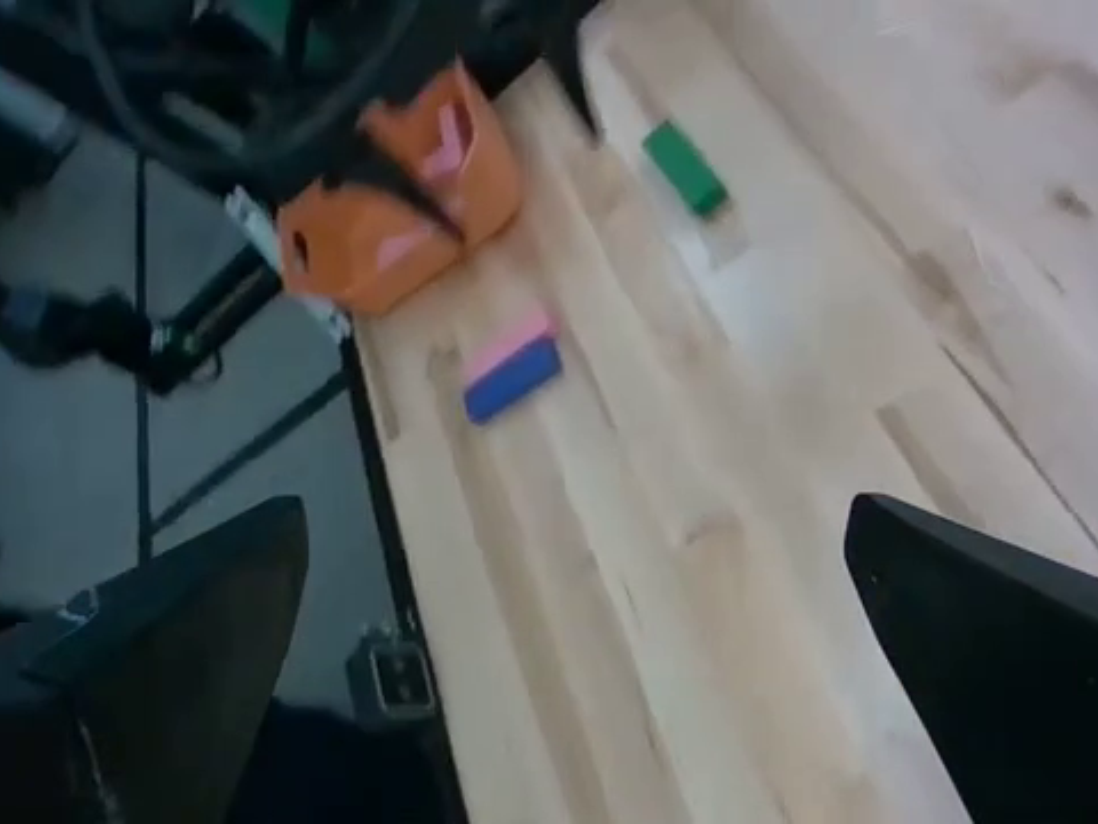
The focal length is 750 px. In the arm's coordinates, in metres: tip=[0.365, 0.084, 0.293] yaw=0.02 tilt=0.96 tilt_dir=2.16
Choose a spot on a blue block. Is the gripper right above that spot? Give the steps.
Blue block: pixel (531, 367)
Spot straight below the gripper: (962, 658)
Offset right in the image ≈ -0.219 m
Offset up in the image ≈ 0.198 m
Image right, in the arm's axes = (cos(yaw), sin(yaw)) = (cos(0.02), sin(0.02)) = (1.000, 0.020)
Image up, in the arm's axes = (-sin(yaw), cos(yaw)) = (-0.020, 1.000)
Move = offset right × image right + offset up × image up = -0.219 × (1.000, 0.020) + 0.198 × (-0.020, 1.000) = (-0.223, 0.194) m
Goal = tip + move = (0.365, 0.084) + (-0.223, 0.194) = (0.142, 0.278) m
Distance to move = √((-0.223)² + 0.194²) = 0.296 m
Lined up (within 0.02 m)? 0.296 ≥ 0.02, so no
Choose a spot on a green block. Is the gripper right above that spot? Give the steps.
Green block: pixel (673, 152)
Spot straight below the gripper: (962, 658)
Offset right in the image ≈ -0.100 m
Offset up in the image ≈ 0.319 m
Image right, in the arm's axes = (cos(yaw), sin(yaw)) = (cos(0.02), sin(0.02)) = (1.000, 0.020)
Image up, in the arm's axes = (-sin(yaw), cos(yaw)) = (-0.020, 1.000)
Move = offset right × image right + offset up × image up = -0.100 × (1.000, 0.020) + 0.319 × (-0.020, 1.000) = (-0.106, 0.317) m
Goal = tip + move = (0.365, 0.084) + (-0.106, 0.317) = (0.259, 0.401) m
Distance to move = √((-0.106)² + 0.317²) = 0.334 m
Lined up (within 0.02 m)? 0.334 ≥ 0.02, so no
